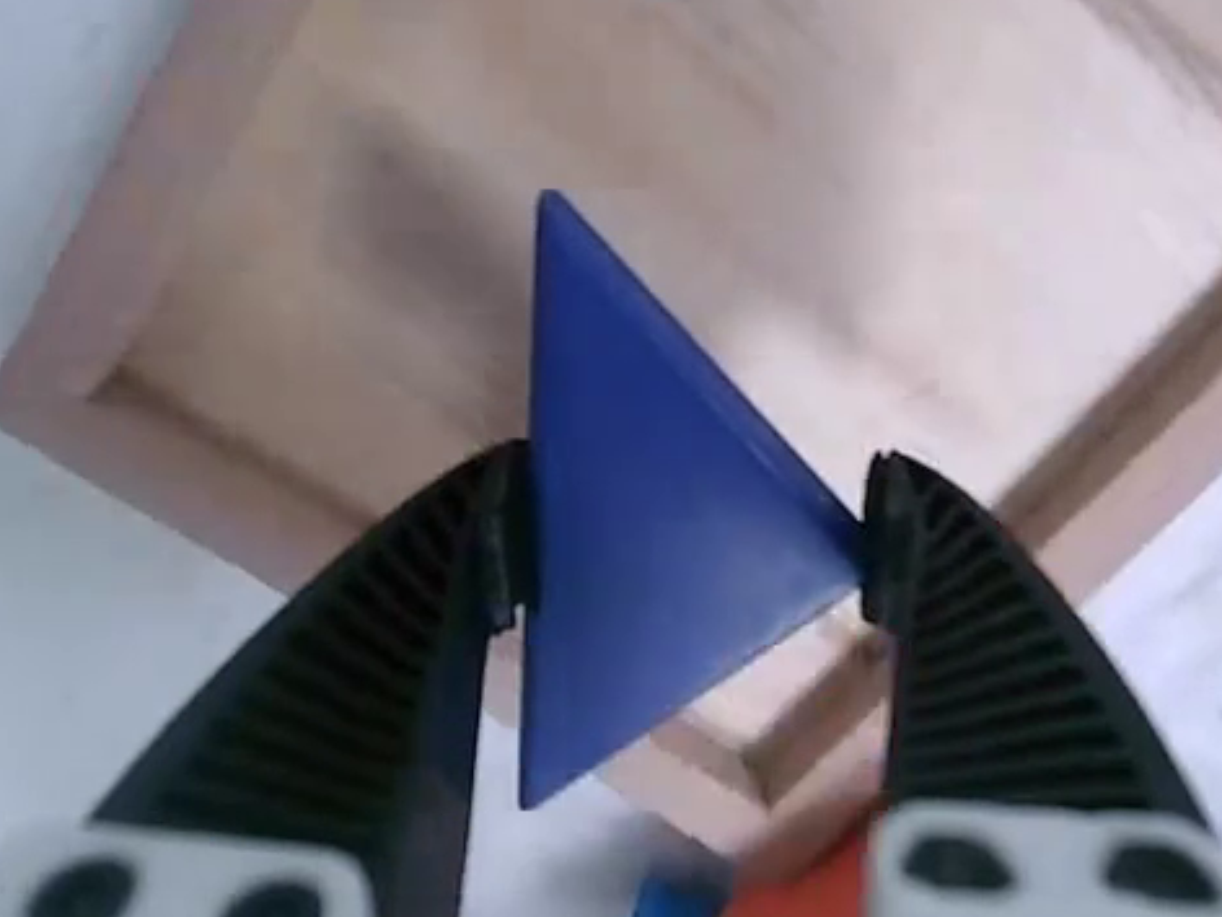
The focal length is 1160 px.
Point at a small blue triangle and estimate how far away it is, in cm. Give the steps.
Position in the image: (692, 537)
Edges: (535, 499), (846, 508)
Size in the image = sqrt((846 - 535)^2 + (508 - 499)^2) = 311 px
Physical size ≈ 3.3 cm
Depth = focal length * physical size / size in the image = 1160 * 3.3 / 311 = 12.3 cm
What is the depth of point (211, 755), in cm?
8.9
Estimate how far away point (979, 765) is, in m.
0.089
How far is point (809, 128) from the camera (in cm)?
13.3
